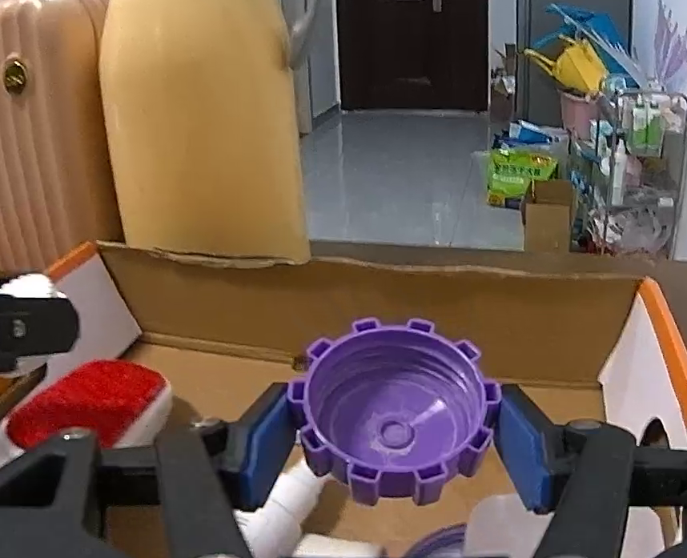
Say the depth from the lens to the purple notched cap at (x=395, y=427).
about 0.143 m
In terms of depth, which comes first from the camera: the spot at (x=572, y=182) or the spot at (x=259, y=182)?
the spot at (x=259, y=182)
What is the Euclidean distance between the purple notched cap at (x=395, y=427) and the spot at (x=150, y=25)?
about 0.310 m
